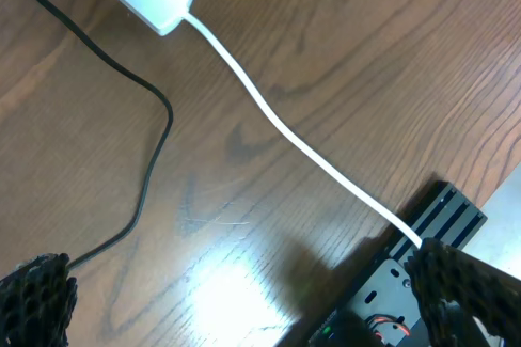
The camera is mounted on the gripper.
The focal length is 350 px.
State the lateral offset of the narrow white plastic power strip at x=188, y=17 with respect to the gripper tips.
4.4 cm left, approximately.
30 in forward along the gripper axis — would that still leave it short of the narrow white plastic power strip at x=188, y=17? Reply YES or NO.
NO.
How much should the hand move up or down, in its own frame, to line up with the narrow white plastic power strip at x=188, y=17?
It's 5.1 cm up.
